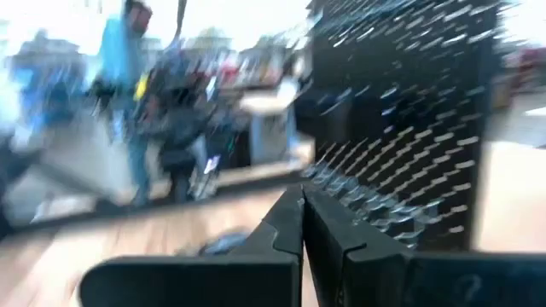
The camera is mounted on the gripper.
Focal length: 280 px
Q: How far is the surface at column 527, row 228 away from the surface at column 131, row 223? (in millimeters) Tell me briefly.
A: They're about 783 mm apart.
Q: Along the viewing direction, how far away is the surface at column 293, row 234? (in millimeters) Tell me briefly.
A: I'd say 67 mm.
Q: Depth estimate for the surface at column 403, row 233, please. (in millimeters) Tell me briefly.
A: That's 363 mm.
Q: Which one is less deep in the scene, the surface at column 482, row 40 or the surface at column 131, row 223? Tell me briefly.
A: The surface at column 482, row 40 is closer.
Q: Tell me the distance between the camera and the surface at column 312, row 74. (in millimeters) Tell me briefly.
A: The surface at column 312, row 74 sits about 514 mm away.
